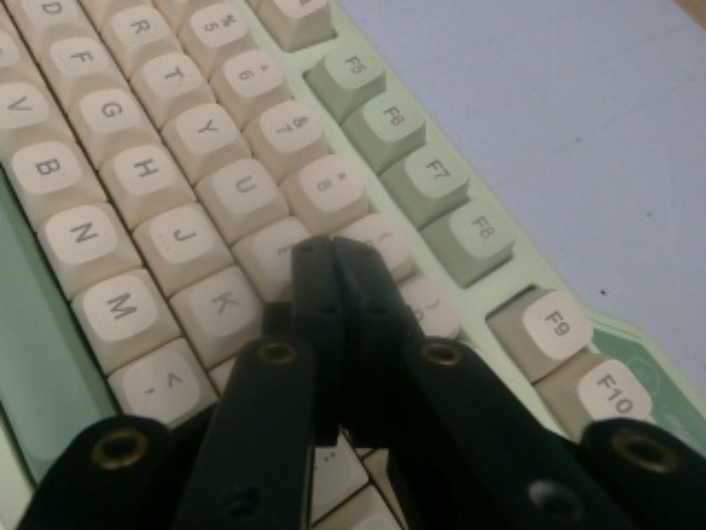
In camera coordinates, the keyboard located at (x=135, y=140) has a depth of 4.6in.
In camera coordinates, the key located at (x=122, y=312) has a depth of 3.9in.
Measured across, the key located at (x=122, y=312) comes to 0.7in.
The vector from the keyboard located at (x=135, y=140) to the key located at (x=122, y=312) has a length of 1.7in.
